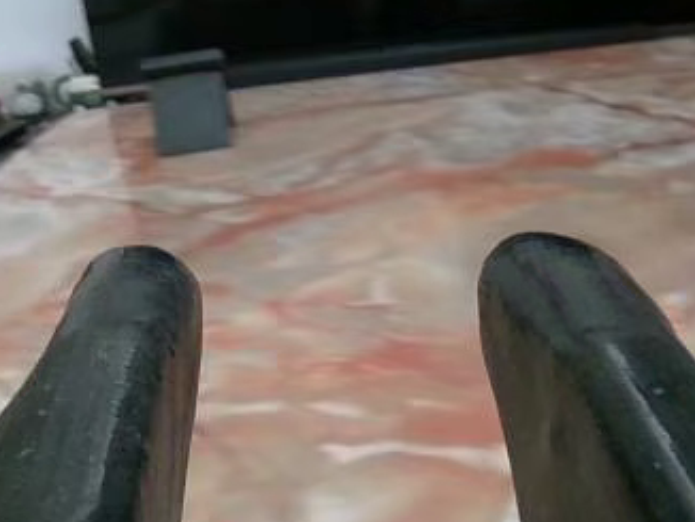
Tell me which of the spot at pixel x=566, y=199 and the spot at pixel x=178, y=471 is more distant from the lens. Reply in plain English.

The farther one is the spot at pixel x=566, y=199.

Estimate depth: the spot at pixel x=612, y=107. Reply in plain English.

Roughly 66.8 cm from the viewpoint.

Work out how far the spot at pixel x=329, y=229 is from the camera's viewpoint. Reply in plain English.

The camera is 50.1 cm from the spot at pixel x=329, y=229.

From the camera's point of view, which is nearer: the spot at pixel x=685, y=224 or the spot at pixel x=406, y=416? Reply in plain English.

Should be the spot at pixel x=406, y=416.

